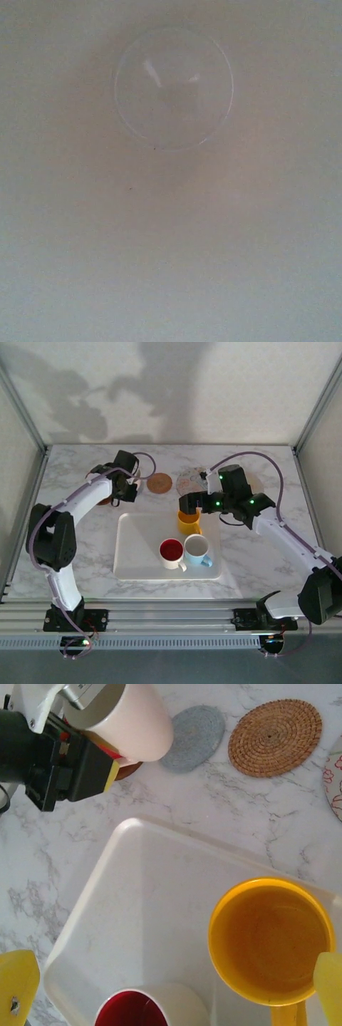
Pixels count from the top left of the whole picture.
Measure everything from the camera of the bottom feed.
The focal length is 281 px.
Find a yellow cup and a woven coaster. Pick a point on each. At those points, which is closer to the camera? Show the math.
Yellow cup: at (270, 940), depth ≈ 26.1 cm
Woven coaster: at (275, 737), depth ≈ 33.3 cm
Compare the depths: 26.1 < 33.3
Answer: yellow cup
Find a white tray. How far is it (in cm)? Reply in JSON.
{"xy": [139, 898], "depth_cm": 35.9}
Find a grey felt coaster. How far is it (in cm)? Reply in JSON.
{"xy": [192, 729], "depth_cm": 40.0}
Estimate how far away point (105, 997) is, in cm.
33.8
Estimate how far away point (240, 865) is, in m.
0.30
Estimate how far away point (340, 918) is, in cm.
24.7
